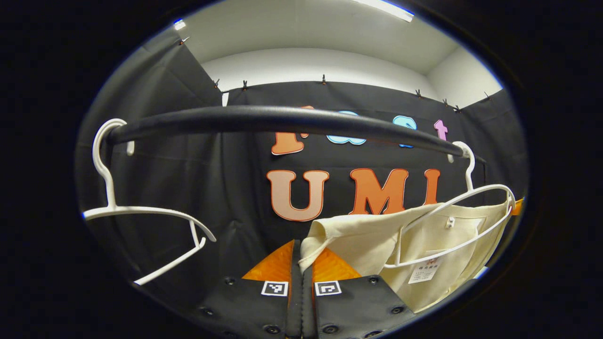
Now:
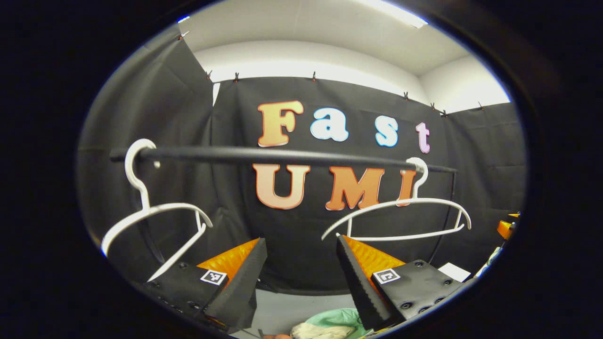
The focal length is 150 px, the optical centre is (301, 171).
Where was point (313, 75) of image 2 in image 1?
[323, 78]
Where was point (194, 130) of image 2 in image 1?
[203, 139]
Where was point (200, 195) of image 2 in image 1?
[210, 207]
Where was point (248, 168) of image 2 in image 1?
[262, 178]
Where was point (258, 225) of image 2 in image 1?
[275, 238]
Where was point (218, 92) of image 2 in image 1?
[227, 101]
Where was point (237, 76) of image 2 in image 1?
[245, 84]
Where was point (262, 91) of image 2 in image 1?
[272, 97]
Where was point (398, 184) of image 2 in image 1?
[423, 188]
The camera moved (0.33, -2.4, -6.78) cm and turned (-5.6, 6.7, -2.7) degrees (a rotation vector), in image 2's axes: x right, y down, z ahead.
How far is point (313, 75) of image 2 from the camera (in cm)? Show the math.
Same point in image 1: (323, 78)
Lens distortion: too large to triangulate
Estimated depth: about 87.6 cm
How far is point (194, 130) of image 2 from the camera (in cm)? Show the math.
Same point in image 1: (203, 139)
Lens distortion: too large to triangulate
Estimated depth: about 63.6 cm
